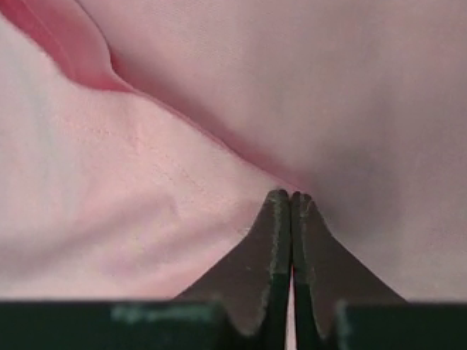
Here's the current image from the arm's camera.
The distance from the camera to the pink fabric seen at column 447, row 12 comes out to 12.7 centimetres.
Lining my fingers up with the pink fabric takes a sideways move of 3.7 centimetres to the right.
